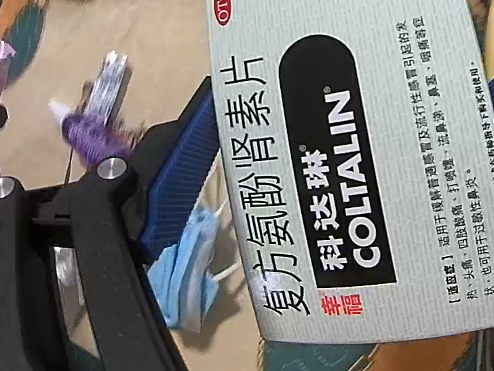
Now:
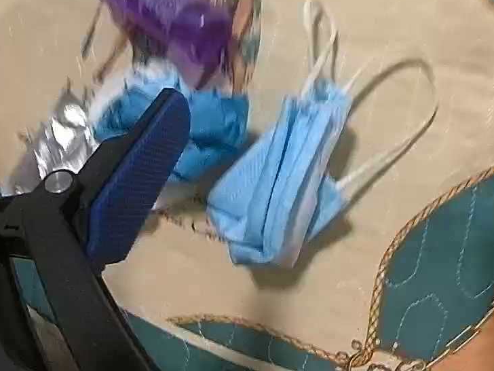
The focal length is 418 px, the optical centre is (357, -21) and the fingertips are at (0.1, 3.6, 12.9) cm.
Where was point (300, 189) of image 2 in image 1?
[183, 282]
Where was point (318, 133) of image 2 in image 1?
[191, 244]
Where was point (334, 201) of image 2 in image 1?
[214, 289]
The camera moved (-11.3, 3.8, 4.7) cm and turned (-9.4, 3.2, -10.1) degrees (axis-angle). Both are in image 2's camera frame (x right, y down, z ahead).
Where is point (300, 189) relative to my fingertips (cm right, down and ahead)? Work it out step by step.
Match in image 1: (183, 282)
Lens distortion: too large to triangulate
Depth: about 15.0 cm
Right of the camera: about -2.2 cm
Down from the camera: about 8.3 cm
Offset = (right, down, depth) - fingertips = (-2.2, 8.3, 15.0) - (0.1, 3.6, 12.9) = (-2.3, 4.7, 2.1) cm
Between the fingers? no
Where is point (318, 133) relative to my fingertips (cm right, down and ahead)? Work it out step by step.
Match in image 1: (191, 244)
Lens distortion: too large to triangulate
Depth: about 16.1 cm
Right of the camera: about -1.6 cm
Down from the camera: about 6.2 cm
Offset = (right, down, depth) - fingertips = (-1.6, 6.2, 16.1) - (0.1, 3.6, 12.9) = (-1.7, 2.6, 3.2) cm
Between the fingers? no
